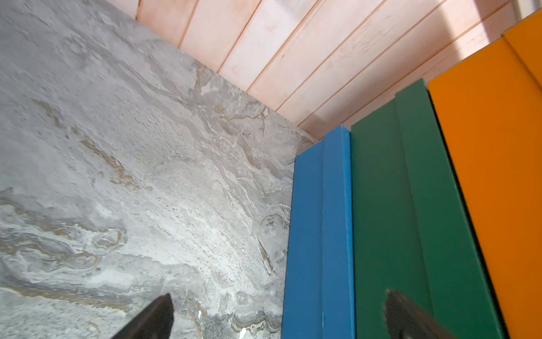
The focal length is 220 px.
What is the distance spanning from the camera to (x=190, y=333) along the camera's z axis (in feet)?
0.785

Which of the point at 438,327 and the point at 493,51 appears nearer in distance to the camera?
the point at 438,327

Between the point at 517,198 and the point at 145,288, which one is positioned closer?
the point at 517,198

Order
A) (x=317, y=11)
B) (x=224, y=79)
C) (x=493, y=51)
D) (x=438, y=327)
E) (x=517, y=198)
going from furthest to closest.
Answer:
(x=224, y=79) → (x=317, y=11) → (x=493, y=51) → (x=517, y=198) → (x=438, y=327)

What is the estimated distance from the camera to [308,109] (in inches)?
19.33

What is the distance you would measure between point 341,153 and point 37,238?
353 millimetres

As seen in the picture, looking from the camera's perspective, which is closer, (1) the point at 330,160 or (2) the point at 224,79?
(1) the point at 330,160

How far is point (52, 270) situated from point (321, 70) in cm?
43.9

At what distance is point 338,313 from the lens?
24.2cm

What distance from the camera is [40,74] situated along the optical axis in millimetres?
247

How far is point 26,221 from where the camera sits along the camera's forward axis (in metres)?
0.199

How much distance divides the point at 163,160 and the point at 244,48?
0.732ft

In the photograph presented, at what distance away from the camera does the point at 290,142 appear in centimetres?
46.1

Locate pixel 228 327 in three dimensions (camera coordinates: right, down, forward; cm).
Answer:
(-5.1, 17.9, 26.4)

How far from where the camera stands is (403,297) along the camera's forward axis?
0.274 ft

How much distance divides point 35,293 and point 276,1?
0.405 m

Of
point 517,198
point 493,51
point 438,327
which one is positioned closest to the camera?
point 438,327

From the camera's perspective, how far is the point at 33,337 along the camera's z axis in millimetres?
177

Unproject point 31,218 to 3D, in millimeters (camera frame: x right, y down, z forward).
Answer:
(-211, 41, 202)

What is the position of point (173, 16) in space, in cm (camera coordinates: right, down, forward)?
(-14.5, -21.4, 34.5)

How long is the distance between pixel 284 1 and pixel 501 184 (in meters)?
0.332

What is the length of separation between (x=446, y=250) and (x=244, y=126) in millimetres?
324

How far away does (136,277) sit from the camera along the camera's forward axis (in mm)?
230
